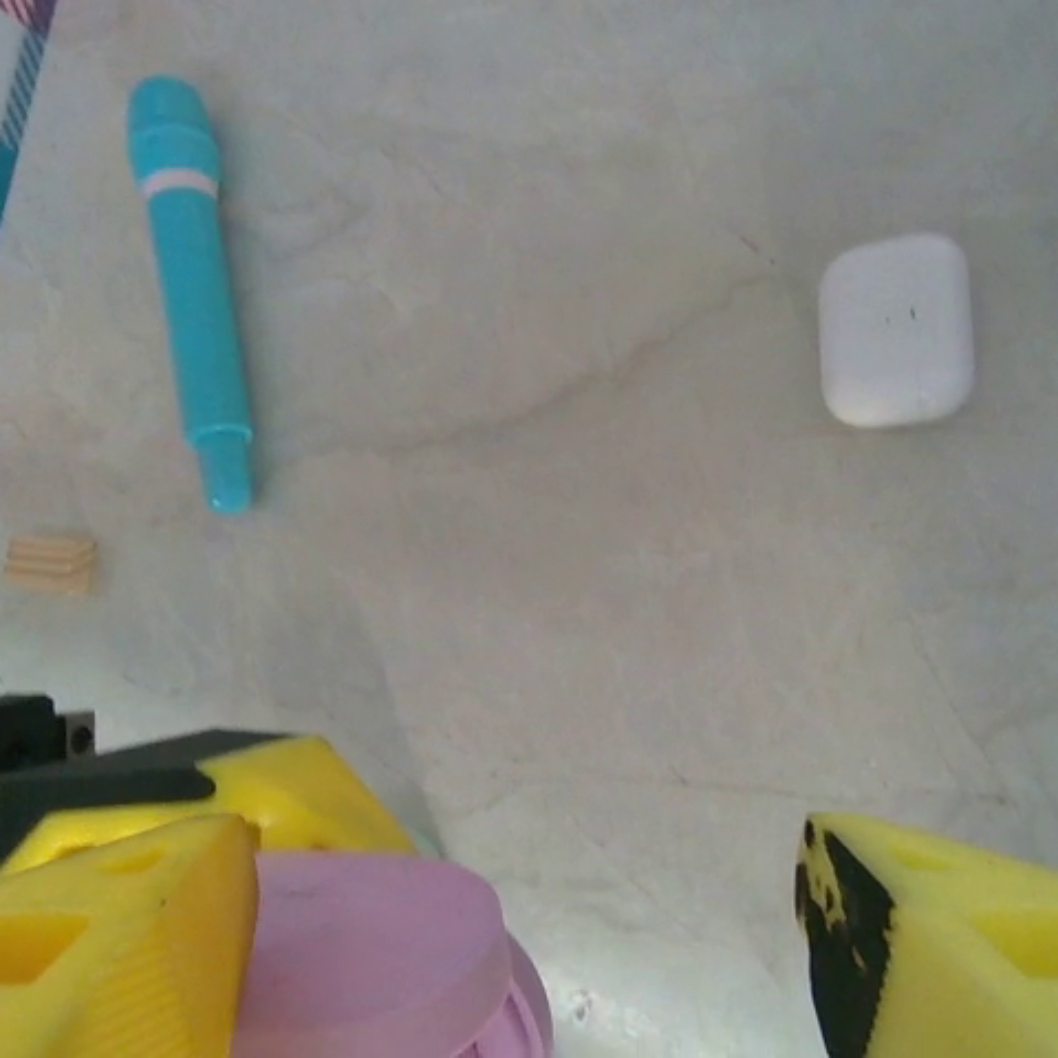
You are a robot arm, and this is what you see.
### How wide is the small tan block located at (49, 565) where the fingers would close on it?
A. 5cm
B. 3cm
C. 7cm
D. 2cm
B.

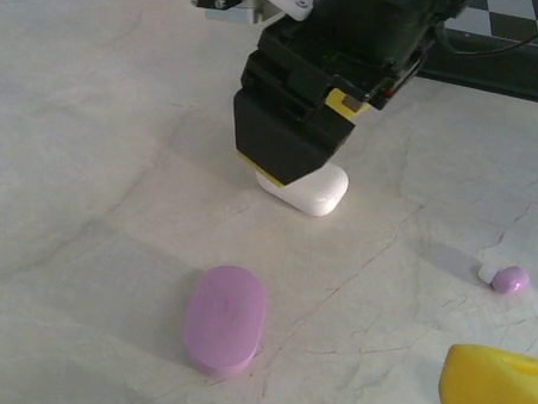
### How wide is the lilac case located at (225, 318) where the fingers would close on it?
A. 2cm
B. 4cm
B.

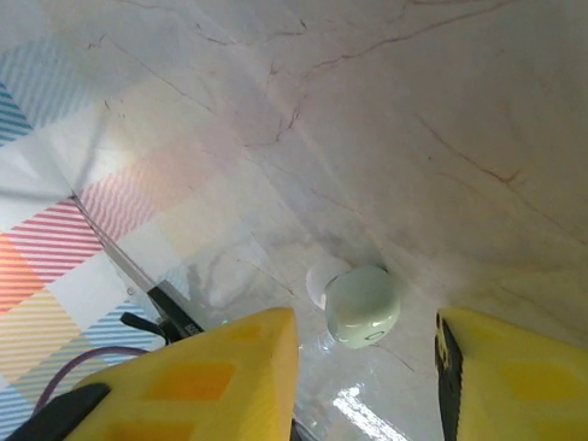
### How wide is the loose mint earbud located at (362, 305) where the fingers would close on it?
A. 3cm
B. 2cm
B.

